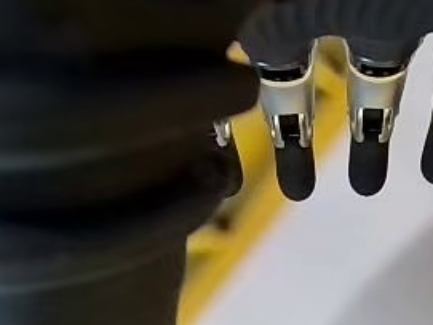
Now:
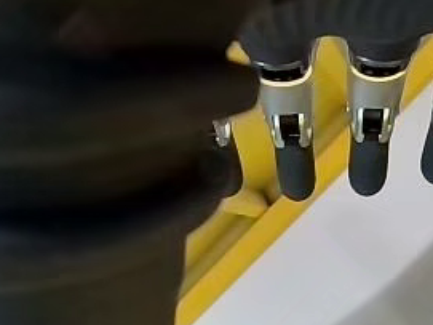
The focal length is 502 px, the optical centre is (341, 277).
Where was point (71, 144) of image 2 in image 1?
on the gripper
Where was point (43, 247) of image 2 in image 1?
on the gripper
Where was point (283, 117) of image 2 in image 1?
on the gripper
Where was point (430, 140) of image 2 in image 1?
on the gripper
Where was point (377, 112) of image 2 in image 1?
on the gripper
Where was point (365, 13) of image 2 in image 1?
on the gripper
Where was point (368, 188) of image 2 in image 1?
on the gripper
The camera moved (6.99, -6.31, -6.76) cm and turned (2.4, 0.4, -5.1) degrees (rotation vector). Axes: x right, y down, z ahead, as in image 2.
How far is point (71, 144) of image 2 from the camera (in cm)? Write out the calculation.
Same point in image 1: it moves with the camera, so can't triangulate
Depth by eye ≈ 5.1 cm
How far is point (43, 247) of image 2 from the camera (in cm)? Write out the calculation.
Same point in image 1: it moves with the camera, so can't triangulate
Depth by eye ≈ 5.6 cm
